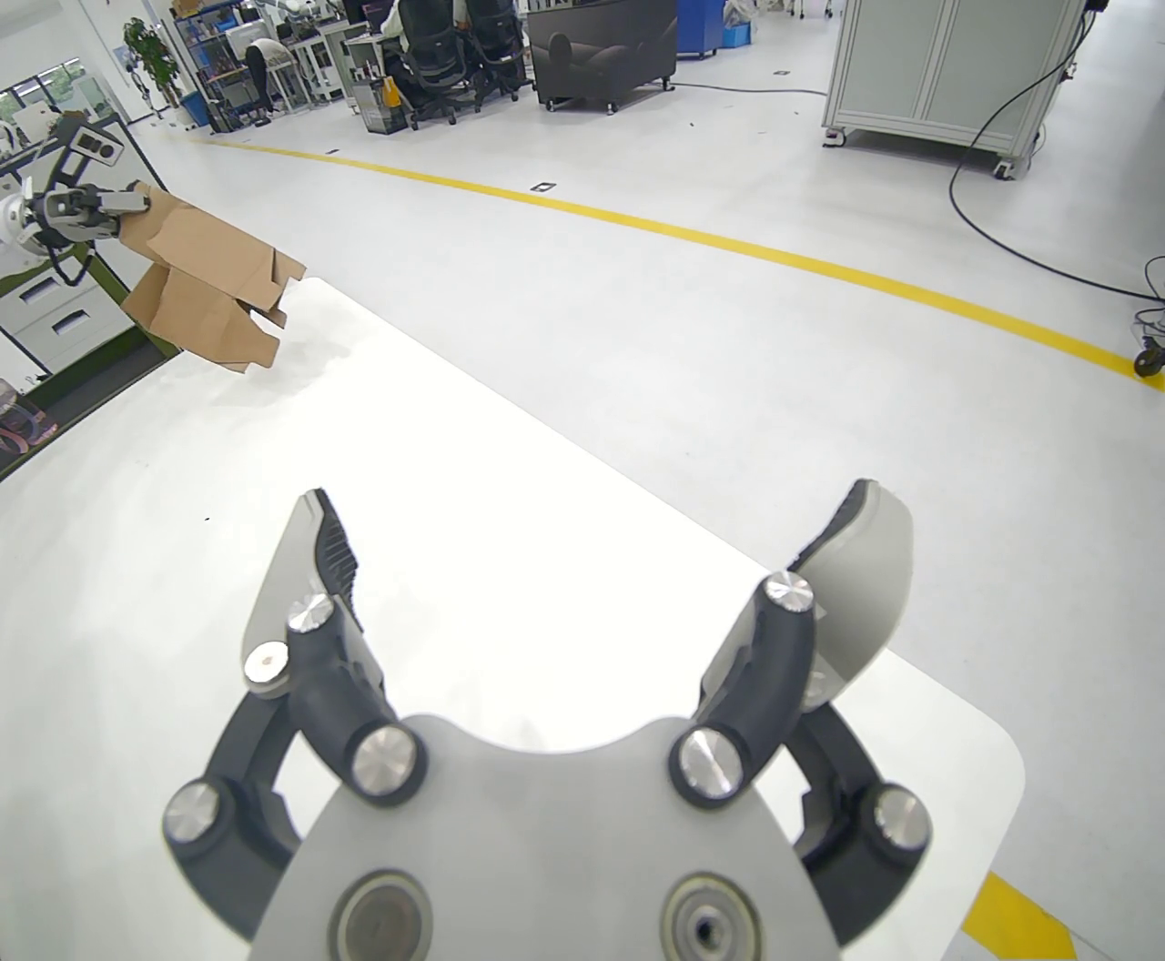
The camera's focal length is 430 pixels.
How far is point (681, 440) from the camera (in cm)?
117.8
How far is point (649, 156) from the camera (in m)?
2.404
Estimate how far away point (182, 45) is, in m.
3.369
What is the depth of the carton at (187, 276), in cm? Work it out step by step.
Actual size ≈ 20.0 cm
Opposite edges: (122, 244), (284, 325)
Size in pixels = √((284 - 122)² + (325 - 244)²) = 181 px
Depth = focal length × actual size / size in pixels = 430 × 20.0 / 181 = 47.5 cm
